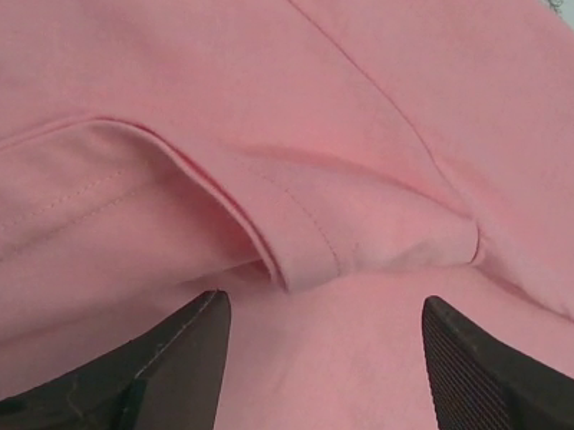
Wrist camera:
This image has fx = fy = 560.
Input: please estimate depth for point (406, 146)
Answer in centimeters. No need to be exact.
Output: approx. 20 cm
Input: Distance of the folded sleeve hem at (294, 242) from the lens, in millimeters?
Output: approx. 152 mm
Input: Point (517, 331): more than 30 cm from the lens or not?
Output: no
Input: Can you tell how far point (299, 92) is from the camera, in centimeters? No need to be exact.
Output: approx. 18 cm
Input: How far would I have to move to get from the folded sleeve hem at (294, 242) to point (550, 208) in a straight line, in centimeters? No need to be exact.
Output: approx. 14 cm
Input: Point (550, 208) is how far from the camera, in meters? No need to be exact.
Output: approx. 0.24 m
